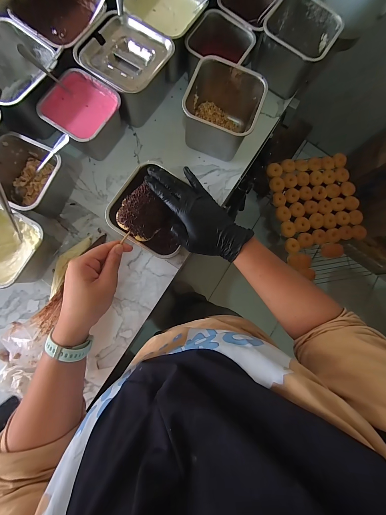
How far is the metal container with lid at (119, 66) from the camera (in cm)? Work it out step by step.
Opposite edges: (95, 28), (165, 96)
True span ~ 19.7 cm
Span in the image = sqrt((165 - 95)**2 + (96 - 28)**2) = 98 px
Focal length ~ 230 px
Distance from the camera = focal length * true span / span in the image = 230 * 19.7 / 98 = 46.2 cm
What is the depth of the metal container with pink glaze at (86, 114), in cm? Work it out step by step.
Opposite edges: (54, 85), (120, 139)
True span ~ 16.8 cm
Span in the image = sqrt((120 - 54)**2 + (139 - 85)**2) = 85 px
Distance from the camera = focal length * true span / span in the image = 230 * 16.8 / 85 = 45.5 cm
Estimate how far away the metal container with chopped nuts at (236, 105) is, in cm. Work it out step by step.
Opposite edges: (238, 64), (203, 153)
True span ~ 19.5 cm
Span in the image = sqrt((238 - 203)**2 + (153 - 64)**2) = 96 px
Distance from the camera = focal length * true span / span in the image = 230 * 19.5 / 96 = 46.7 cm
